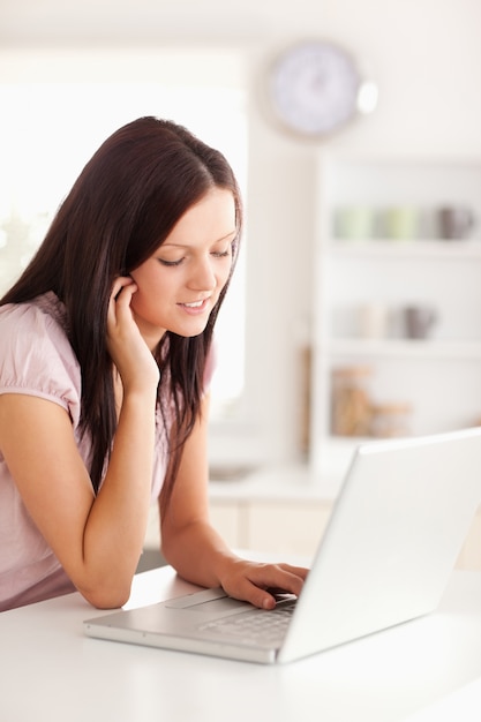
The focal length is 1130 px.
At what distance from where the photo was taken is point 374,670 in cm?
123

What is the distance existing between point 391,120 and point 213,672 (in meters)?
3.05

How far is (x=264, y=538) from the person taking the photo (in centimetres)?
345

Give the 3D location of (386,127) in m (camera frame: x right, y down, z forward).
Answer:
(0.51, -0.82, 3.95)

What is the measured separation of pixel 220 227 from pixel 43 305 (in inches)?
11.3

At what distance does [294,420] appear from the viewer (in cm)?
409

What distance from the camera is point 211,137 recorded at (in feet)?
13.5

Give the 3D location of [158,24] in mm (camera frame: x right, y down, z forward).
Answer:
(-292, -1199, 4020)

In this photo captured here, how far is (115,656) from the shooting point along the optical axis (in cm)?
125

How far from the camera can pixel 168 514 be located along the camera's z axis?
6.23 feet

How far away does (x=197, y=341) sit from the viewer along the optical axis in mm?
1919

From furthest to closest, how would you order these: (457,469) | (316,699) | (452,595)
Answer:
(452,595) → (457,469) → (316,699)

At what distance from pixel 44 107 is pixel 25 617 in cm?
301

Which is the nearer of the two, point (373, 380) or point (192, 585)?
point (192, 585)

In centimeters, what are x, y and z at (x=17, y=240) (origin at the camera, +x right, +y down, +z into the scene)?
(-83, -45, 418)

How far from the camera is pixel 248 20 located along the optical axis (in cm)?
399

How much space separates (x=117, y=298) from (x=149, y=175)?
0.64 feet

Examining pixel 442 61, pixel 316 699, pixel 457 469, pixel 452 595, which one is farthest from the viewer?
pixel 442 61

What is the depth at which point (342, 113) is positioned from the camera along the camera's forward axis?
3930 mm

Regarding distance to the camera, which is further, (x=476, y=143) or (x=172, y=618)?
(x=476, y=143)

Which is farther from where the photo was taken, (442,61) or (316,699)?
(442,61)

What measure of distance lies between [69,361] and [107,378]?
79mm

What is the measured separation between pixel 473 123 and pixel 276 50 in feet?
2.43
